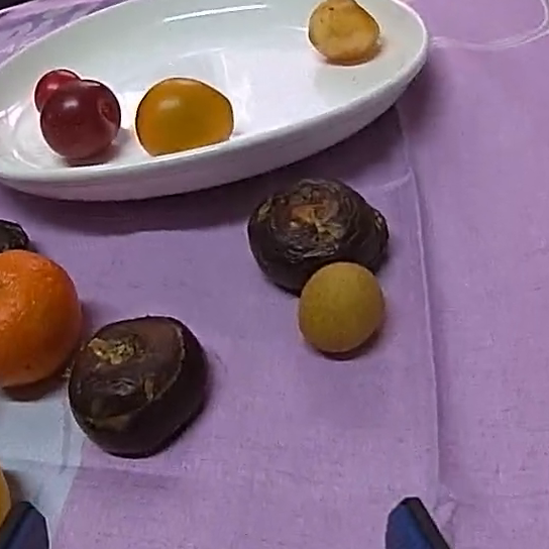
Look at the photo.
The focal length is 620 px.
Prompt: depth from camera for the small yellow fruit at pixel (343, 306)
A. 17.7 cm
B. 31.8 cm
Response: A

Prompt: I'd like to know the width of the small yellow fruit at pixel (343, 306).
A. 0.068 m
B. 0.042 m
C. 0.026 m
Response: C

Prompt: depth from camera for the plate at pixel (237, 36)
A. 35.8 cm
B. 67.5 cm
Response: A

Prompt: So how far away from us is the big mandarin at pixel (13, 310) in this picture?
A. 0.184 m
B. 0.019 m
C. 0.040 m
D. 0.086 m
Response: A

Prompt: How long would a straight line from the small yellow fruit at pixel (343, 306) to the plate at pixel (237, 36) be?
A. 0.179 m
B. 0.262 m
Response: B

